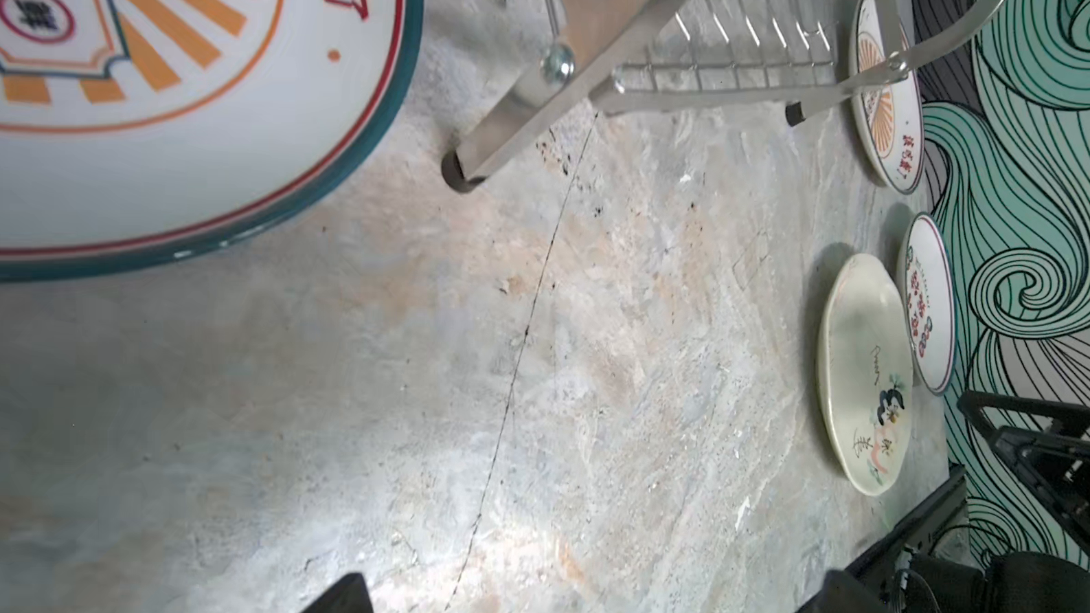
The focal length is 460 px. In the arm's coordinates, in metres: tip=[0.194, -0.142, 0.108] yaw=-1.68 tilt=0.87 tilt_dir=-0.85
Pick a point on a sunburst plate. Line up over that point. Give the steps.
Sunburst plate: at (159, 81)
Spot straight below the gripper: (418, 504)
Offset right in the image ≈ -0.079 m
Offset up in the image ≈ 0.117 m
Image right, in the arm's axes = (cos(yaw), sin(yaw)) = (cos(-1.68), sin(-1.68)) = (-0.109, -0.994)
Image up, in the arm's axes = (-sin(yaw), cos(yaw)) = (0.994, -0.109)
Move = offset right × image right + offset up × image up = -0.079 × (-0.109, -0.994) + 0.117 × (0.994, -0.109) = (0.125, 0.066) m
Target = tip + move = (0.194, -0.142) + (0.125, 0.066) = (0.319, -0.076) m
Distance to move = √(0.125² + 0.066²) = 0.141 m
Lined up before the move (within 0.02 m)? 0.141 ≥ 0.02, so no
